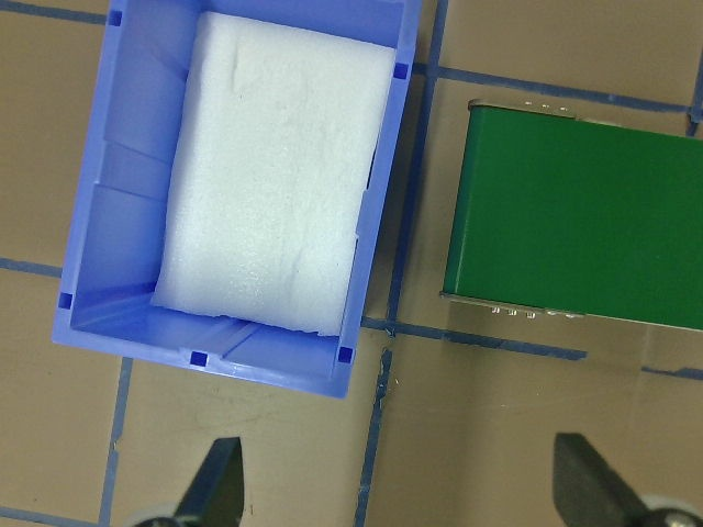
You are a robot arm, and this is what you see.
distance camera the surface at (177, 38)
41.2 centimetres
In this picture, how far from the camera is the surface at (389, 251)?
47.0 centimetres
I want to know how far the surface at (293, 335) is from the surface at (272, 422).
10.1 centimetres
